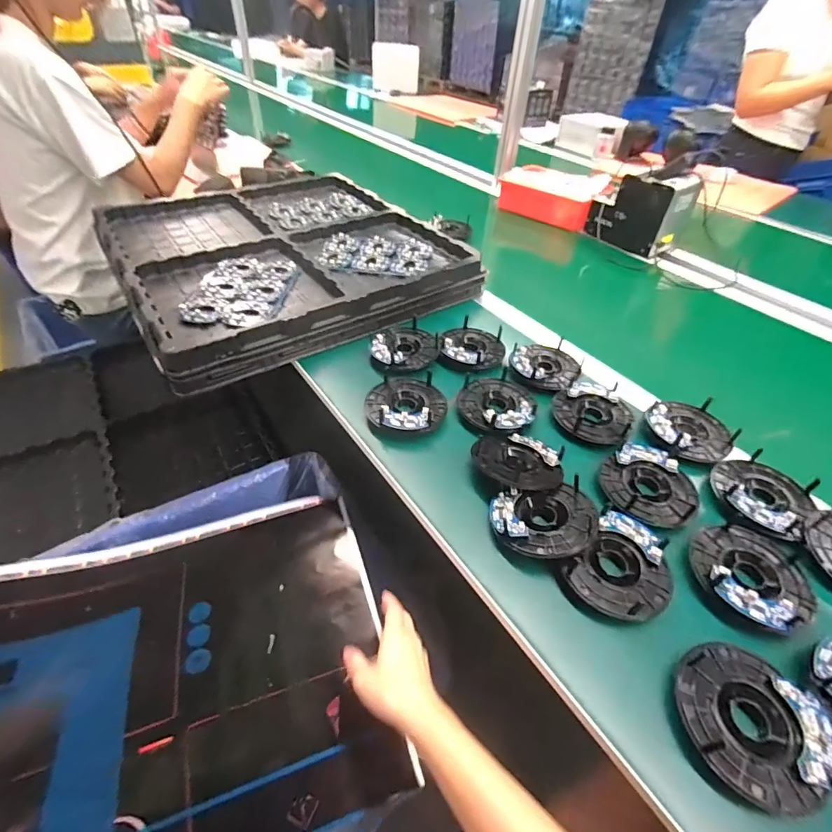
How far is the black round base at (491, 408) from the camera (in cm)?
54.6
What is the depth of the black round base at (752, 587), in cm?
40.2
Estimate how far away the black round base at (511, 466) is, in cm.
48.1
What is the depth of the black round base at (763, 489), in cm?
46.3
